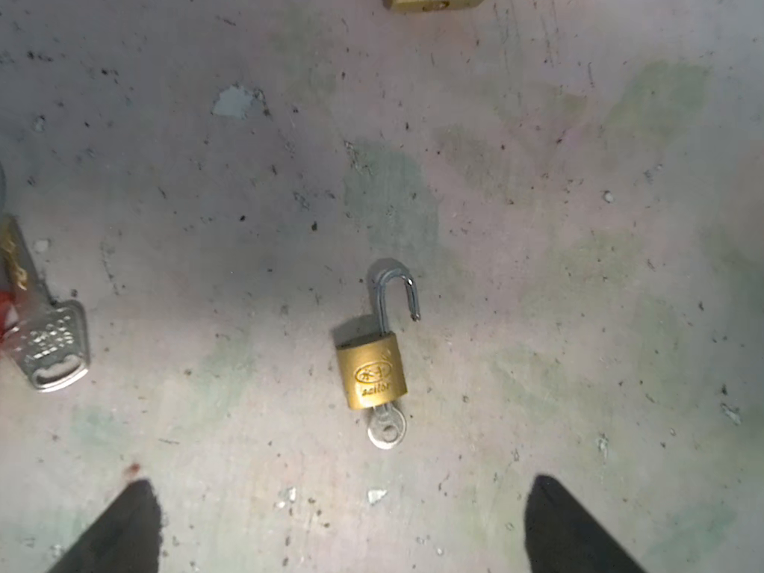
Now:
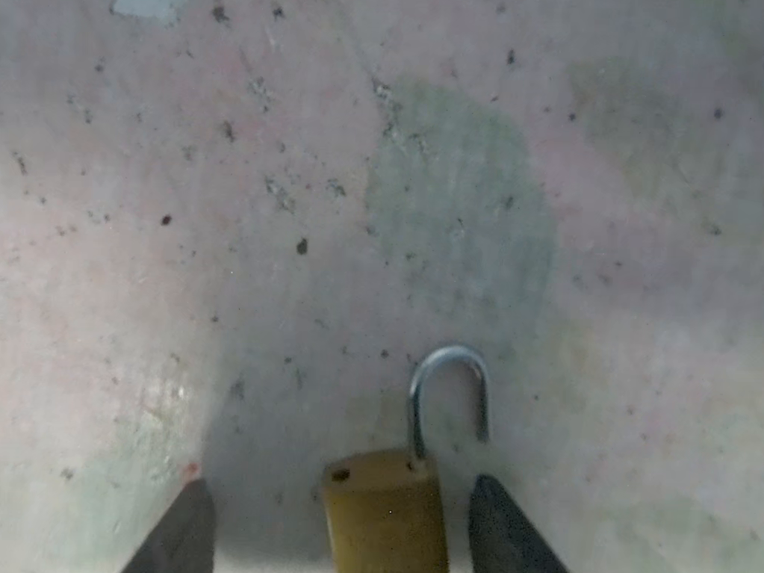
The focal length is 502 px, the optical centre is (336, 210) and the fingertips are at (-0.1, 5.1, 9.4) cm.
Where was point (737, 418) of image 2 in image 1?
[537, 297]
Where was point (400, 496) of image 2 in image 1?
[377, 345]
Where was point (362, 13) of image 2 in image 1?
[336, 109]
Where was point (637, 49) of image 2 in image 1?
[463, 120]
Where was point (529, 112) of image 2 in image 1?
[418, 151]
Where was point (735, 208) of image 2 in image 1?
[518, 190]
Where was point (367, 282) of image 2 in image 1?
[349, 242]
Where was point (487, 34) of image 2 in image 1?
[395, 116]
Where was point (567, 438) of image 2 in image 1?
[458, 317]
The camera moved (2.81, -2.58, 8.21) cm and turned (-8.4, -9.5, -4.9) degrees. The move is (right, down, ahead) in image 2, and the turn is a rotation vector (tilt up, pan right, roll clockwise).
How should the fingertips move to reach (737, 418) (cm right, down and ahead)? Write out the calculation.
Same point in image 1: (537, 297)
Lens distortion: small
Corrected for the turn = (537, 297) rotated by (8.4, 9.5, 4.9) degrees = (631, 248)
Shift in y = 248 - 418 = -170 px
Pixels from centre = 248 - 210 = 38 px
Depth = (focal length × move down - pixels from centre × move ahead) / shift = (502 × (-2.58) - 38 × 8.21) / (-170) = (-1295.16 - 311.98) / (-170) = -1607.14 / (-170) = 9.5 cm
Right of the camera ≈ 7.6 cm
Down from the camera ≈ 3.6 cm
Offset = (right, down, depth) - fingertips = (7.6, 3.6, 9.5) - (-0.1, 5.1, 9.4) = (7.7, -1.5, 0.1) cm
Is that point where the fingertips would close? no
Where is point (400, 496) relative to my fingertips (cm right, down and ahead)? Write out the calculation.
Same point in image 1: (377, 345)
Lens distortion: small
Corrected for the turn = (377, 345) rotated by (8.4, 9.5, 4.9) degrees = (452, 277)
Shift in y = 277 - 496 = -219 px
Pixels from centre = 277 - 210 = 67 px
Depth = (focal length × move down - pixels from centre × move ahead) / shift = (502 × (-2.58) - 67 × 8.21) / (-219) = (-1295.16 - 550.07) / (-219) = -1845.23 / (-219) = 8.4 cm
Right of the camera ≈ 1.1 cm
Down from the camera ≈ 4.5 cm
Offset = (right, down, depth) - fingertips = (1.1, 4.5, 8.4) - (-0.1, 5.1, 9.4) = (1.2, -0.6, -1.0) cm
Is that point where the fingertips would close? yes
